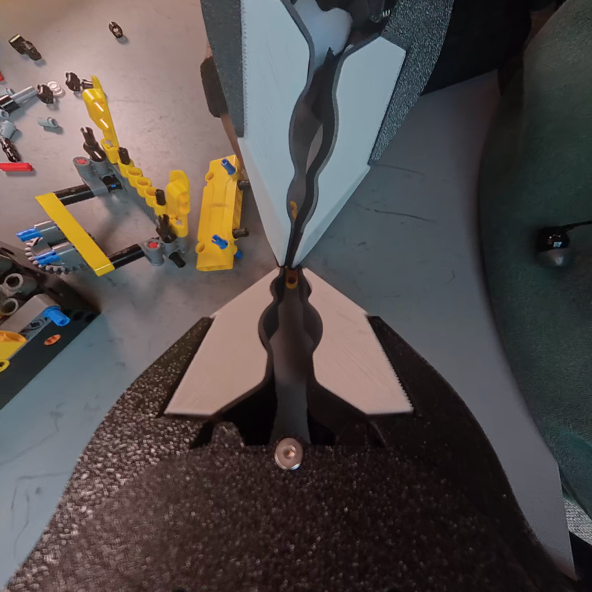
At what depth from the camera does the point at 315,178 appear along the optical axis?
4.47 inches

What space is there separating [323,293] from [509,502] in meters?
0.080

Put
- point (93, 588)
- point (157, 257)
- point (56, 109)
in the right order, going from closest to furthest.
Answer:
point (93, 588)
point (157, 257)
point (56, 109)

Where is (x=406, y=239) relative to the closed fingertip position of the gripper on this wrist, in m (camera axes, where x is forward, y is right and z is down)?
(0.015, 0.075, -0.024)

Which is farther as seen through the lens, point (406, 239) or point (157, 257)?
point (406, 239)

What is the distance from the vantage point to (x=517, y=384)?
5.94 inches

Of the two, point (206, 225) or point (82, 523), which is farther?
point (206, 225)

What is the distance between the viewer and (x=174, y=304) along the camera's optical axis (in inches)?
5.74

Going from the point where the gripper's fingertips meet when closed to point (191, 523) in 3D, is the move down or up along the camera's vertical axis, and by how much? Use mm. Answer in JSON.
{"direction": "down", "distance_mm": 53}

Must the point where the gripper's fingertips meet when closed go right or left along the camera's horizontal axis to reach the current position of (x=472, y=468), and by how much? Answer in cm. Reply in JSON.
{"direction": "right", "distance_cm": 3.8}

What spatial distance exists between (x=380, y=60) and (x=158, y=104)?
15.8cm

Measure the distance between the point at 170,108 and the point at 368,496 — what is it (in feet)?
0.773

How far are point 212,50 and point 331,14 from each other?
0.054 m

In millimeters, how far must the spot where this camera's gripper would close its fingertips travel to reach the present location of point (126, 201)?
116

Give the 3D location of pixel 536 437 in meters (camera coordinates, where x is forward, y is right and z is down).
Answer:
(0.145, 0.140, 0.082)

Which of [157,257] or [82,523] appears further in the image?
[157,257]

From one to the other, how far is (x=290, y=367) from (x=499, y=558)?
0.109 metres

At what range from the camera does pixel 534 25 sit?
214 millimetres

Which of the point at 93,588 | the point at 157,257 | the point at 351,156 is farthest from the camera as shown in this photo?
the point at 157,257

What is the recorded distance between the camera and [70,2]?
0.616ft

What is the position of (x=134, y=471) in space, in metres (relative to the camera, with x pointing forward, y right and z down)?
(0.052, -0.034, 0.037)

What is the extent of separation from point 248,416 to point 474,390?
0.145 metres

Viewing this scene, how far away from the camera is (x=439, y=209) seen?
0.175 m

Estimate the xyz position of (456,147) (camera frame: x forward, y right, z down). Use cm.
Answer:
(18.8, 12.1, -11.2)

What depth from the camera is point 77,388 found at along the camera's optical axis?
0.132 metres

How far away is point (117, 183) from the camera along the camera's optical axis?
0.150 m

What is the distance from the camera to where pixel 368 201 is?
0.172 meters
